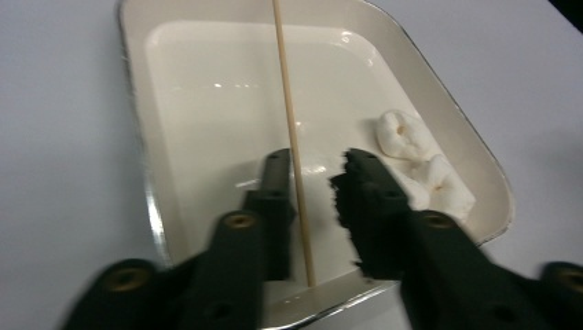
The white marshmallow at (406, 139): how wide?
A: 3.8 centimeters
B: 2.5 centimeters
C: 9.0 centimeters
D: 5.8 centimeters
B
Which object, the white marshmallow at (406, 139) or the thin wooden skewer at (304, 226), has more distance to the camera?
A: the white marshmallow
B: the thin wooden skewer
A
